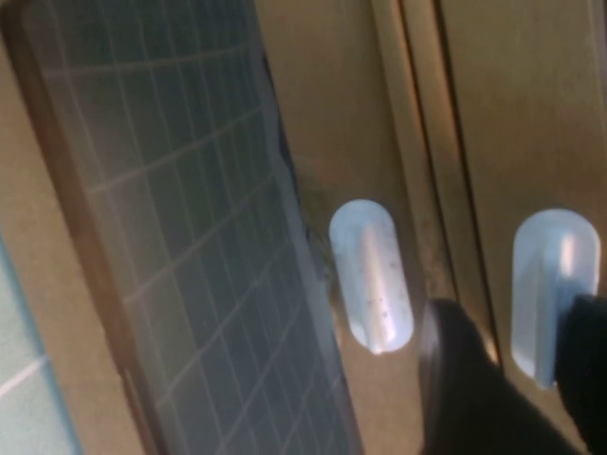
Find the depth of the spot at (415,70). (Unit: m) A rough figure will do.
~0.12 m
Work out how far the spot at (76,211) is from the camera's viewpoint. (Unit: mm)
~182 mm
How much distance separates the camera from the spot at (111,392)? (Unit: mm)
~194 mm
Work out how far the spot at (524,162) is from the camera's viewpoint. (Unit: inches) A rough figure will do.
~4 in
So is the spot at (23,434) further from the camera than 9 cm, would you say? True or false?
True
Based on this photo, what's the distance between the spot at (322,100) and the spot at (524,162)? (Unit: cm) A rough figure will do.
~4 cm
